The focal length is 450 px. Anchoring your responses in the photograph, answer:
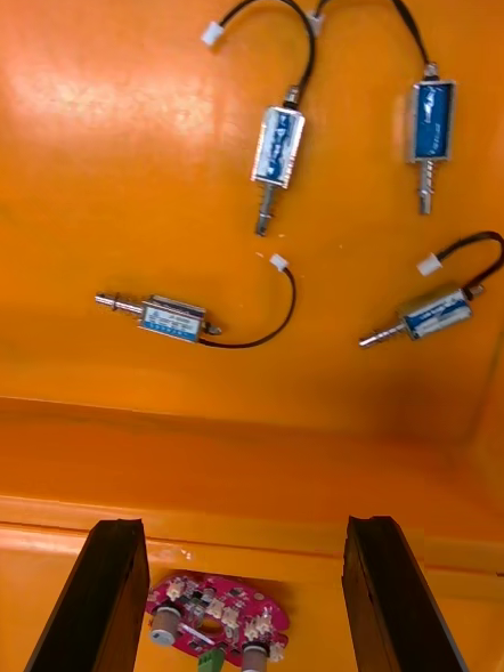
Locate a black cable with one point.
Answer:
(267,338)

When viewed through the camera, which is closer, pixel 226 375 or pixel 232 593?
pixel 226 375

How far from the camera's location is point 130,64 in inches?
7.27

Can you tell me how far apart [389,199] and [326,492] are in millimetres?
137

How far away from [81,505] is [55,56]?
0.190 m

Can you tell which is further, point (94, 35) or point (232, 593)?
point (232, 593)

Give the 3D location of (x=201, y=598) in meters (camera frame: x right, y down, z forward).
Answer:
(-0.031, 0.160, 0.277)

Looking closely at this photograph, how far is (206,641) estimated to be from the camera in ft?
0.978

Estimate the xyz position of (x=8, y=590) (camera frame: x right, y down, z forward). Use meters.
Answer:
(-0.158, 0.165, 0.293)

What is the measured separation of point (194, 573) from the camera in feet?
0.899

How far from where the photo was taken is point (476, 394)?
0.239m

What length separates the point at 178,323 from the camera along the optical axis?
211 millimetres

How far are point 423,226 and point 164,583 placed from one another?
0.824 ft

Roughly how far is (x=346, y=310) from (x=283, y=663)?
256 millimetres

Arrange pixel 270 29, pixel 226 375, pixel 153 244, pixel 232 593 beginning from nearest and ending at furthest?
1. pixel 270 29
2. pixel 153 244
3. pixel 226 375
4. pixel 232 593

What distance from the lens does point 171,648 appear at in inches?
12.18

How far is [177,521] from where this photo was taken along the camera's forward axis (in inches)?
7.49

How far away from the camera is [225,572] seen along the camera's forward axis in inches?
7.84
